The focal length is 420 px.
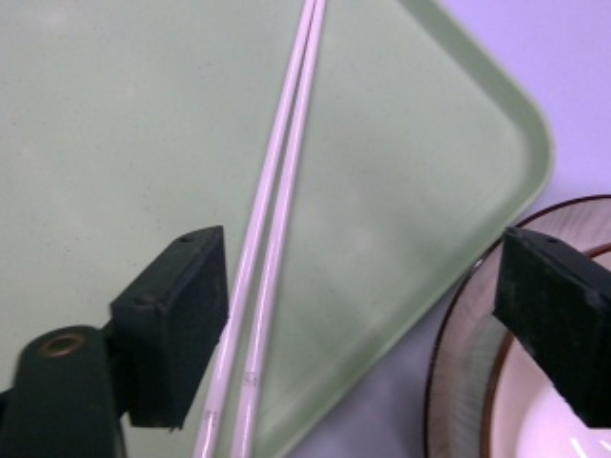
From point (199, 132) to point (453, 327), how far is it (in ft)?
0.429

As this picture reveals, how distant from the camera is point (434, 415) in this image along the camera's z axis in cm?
13.8

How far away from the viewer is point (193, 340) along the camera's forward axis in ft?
0.255

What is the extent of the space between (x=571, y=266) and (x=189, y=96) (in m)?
0.163

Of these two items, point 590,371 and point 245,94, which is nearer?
point 590,371

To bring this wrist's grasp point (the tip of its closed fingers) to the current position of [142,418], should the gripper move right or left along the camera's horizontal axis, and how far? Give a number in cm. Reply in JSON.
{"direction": "left", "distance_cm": 4.2}

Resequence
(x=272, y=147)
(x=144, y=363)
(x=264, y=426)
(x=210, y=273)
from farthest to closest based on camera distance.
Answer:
(x=272, y=147) → (x=264, y=426) → (x=210, y=273) → (x=144, y=363)

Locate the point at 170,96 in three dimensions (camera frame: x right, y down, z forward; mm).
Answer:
(-59, -58, 186)

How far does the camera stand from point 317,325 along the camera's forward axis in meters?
0.169

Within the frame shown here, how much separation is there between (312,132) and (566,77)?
0.139 metres

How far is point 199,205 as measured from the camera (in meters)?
0.176

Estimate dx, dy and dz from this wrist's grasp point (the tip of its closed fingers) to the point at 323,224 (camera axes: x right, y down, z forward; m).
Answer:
(-0.007, -0.008, 0.067)

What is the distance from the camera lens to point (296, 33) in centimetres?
19.7

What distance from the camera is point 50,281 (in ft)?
0.544

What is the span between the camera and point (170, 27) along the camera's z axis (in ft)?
0.632

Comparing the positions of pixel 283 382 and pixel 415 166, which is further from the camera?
pixel 415 166

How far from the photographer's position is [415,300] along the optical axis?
0.172 metres

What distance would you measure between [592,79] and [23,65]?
27.3 cm

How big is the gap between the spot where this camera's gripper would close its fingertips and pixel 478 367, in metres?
0.057

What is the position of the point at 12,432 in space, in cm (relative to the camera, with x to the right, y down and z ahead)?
(-3.4, 2.3, 4.9)

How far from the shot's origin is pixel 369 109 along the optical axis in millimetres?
192

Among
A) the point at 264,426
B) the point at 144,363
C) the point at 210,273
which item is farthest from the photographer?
the point at 264,426

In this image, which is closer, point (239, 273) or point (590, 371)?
point (590, 371)

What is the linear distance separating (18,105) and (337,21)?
0.146 m

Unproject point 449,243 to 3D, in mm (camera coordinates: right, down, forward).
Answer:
(64, 6, 181)

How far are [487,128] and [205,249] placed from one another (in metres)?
0.163

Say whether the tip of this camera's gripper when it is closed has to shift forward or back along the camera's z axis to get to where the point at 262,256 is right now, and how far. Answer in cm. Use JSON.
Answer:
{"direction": "forward", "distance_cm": 6.2}
